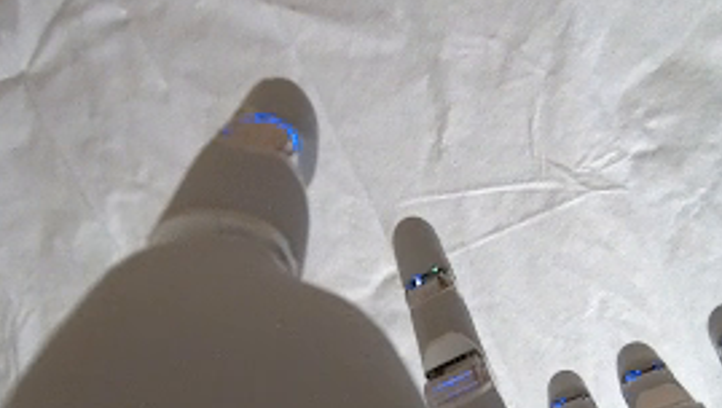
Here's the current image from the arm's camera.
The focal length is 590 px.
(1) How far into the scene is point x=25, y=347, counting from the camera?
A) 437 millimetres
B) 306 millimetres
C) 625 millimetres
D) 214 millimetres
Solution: C)
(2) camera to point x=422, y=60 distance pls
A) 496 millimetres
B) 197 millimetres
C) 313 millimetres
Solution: A)
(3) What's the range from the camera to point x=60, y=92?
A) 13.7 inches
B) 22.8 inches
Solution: B)
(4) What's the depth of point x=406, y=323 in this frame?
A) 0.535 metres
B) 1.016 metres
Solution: A)
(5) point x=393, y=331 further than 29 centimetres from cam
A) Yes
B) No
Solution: A)
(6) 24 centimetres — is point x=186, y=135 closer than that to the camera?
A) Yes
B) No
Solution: B)
